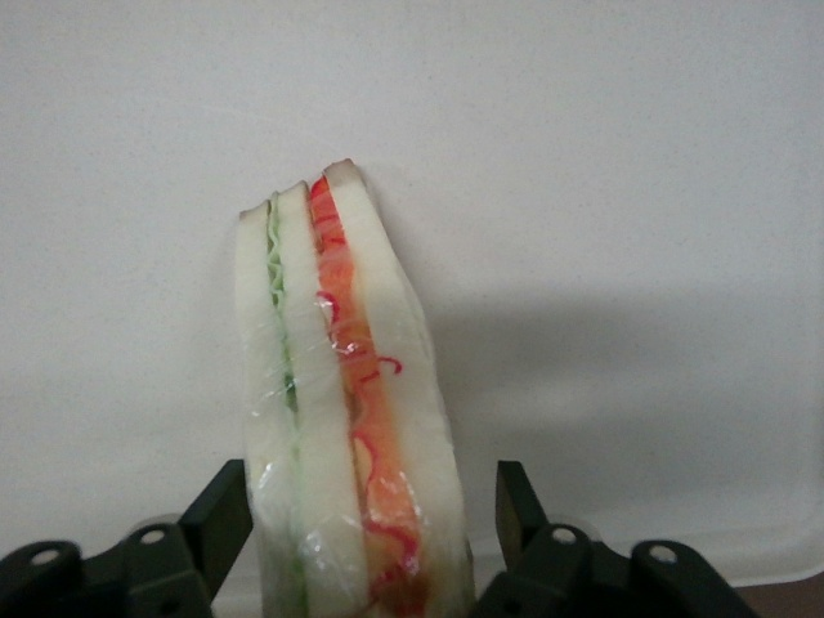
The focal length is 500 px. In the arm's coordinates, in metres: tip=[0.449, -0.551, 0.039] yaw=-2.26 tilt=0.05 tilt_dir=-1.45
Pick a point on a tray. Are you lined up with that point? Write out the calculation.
Tray: pixel (578, 155)
Going straight down, the gripper lands at: (381, 437)
Error right in the picture ≈ 0.074 m
Error up in the picture ≈ 0.107 m
Picture right, in the arm's axes = (cos(yaw), sin(yaw)) = (cos(-2.26), sin(-2.26)) = (-0.636, -0.772)
Picture up, in the arm's axes = (-sin(yaw), cos(yaw)) = (0.772, -0.636)
Move = error right × picture right + error up × picture up = 0.074 × (-0.636, -0.772) + 0.107 × (0.772, -0.636) = (0.036, -0.125) m
New position = tip + move = (0.449, -0.551) + (0.036, -0.125) = (0.485, -0.676) m
Length of the move = √(0.036² + (-0.125)²) = 0.130 m
Lined up (within 0.02 m)? 0.130 ≥ 0.02, so no
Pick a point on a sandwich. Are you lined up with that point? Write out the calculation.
Sandwich: pixel (349, 411)
Going straight down, the gripper lands at: (381, 437)
Error right in the picture ≈ -0.004 m
Error up in the picture ≈ 0.035 m
Picture right, in the arm's axes = (cos(yaw), sin(yaw)) = (cos(-2.26), sin(-2.26)) = (-0.636, -0.772)
Picture up, in the arm's axes = (-sin(yaw), cos(yaw)) = (0.772, -0.636)
Move = error right × picture right + error up × picture up = -0.004 × (-0.636, -0.772) + 0.035 × (0.772, -0.636) = (0.030, -0.019) m
New position = tip + move = (0.449, -0.551) + (0.030, -0.019) = (0.479, -0.570) m
Length of the move = √(0.030² + (-0.019)²) = 0.036 m
Lined up (within 0.02 m)? 0.036 ≥ 0.02, so no
